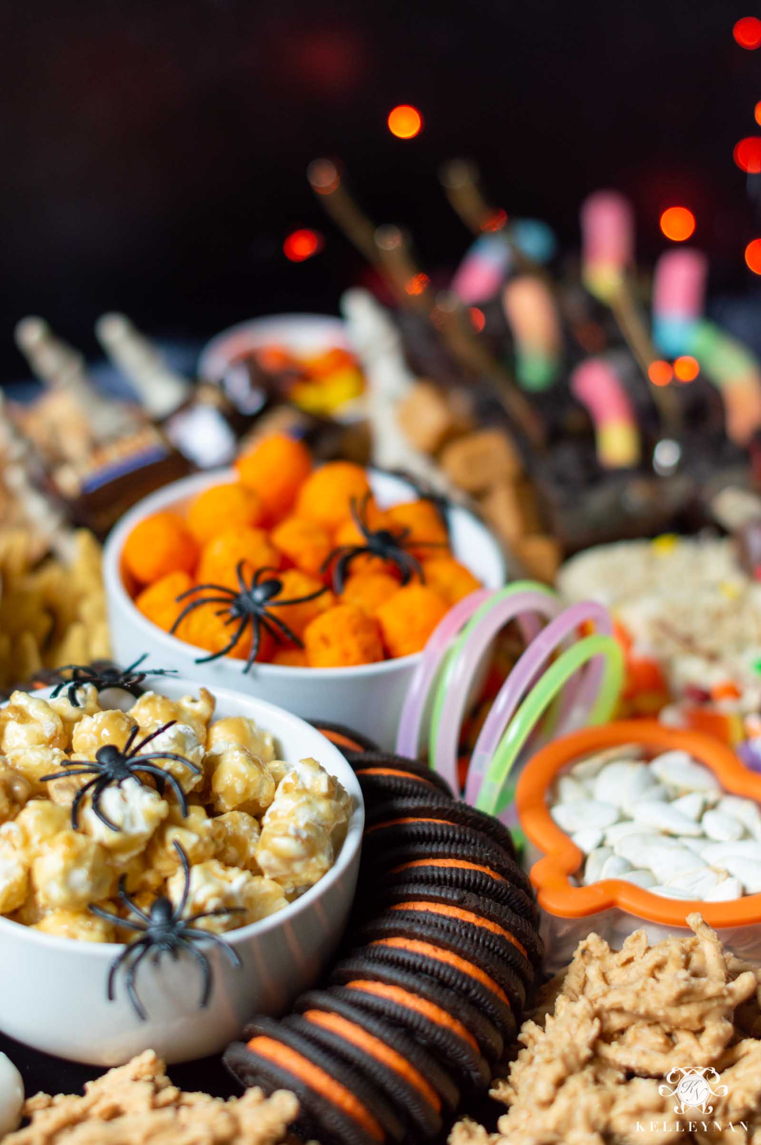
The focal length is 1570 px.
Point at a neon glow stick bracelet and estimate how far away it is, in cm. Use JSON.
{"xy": [471, 661], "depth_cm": 45.2}
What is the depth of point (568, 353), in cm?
66.3
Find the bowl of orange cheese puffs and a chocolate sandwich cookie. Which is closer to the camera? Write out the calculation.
Bowl of orange cheese puffs: pixel (293, 582), depth: about 47.1 cm
Chocolate sandwich cookie: pixel (450, 973), depth: about 37.3 cm
Depths: 37.3 < 47.1
Closer: chocolate sandwich cookie
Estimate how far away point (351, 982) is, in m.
0.380
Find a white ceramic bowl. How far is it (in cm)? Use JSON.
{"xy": [283, 683], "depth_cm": 45.1}
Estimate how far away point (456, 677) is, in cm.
45.3
